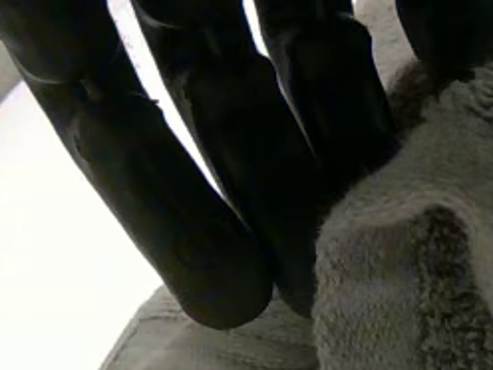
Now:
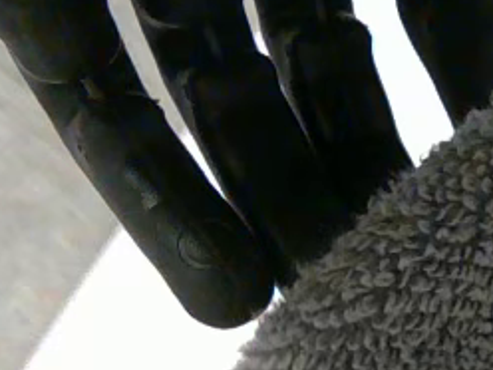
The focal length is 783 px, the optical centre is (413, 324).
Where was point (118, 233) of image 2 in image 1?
out of view
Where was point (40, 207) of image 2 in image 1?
out of view
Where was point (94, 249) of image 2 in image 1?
out of view
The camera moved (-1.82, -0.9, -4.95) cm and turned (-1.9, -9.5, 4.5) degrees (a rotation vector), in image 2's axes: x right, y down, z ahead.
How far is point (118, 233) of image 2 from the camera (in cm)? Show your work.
Match in image 1: out of view, so can't triangulate
Estimated depth ≈ 60.7 cm
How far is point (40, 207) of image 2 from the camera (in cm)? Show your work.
Match in image 1: out of view, so can't triangulate
Estimated depth ≈ 57.4 cm
